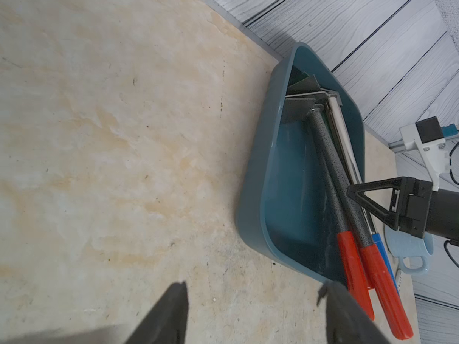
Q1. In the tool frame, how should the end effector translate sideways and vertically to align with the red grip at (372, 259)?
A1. Right by 173 mm; down by 205 mm.

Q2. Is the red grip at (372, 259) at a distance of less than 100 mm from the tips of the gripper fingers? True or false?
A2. False.

